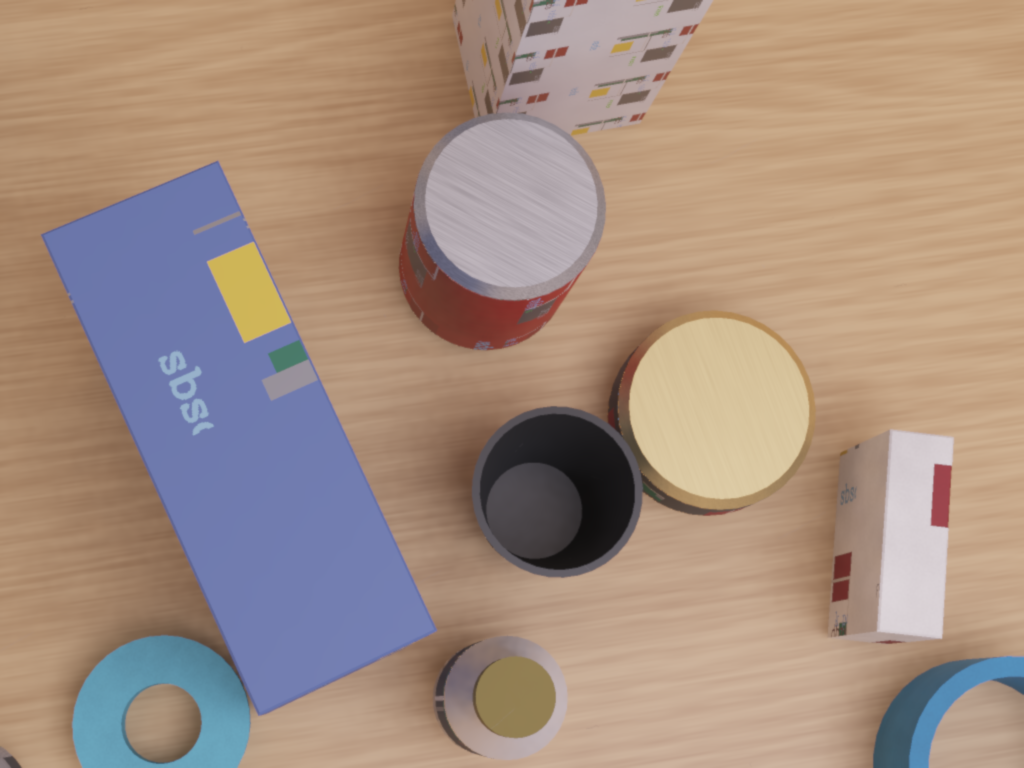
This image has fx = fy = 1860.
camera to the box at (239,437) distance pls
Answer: 0.596 m.
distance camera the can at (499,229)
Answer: 0.706 m.
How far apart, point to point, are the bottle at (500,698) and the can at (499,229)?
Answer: 0.176 m.
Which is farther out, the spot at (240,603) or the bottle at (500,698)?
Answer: The bottle at (500,698).
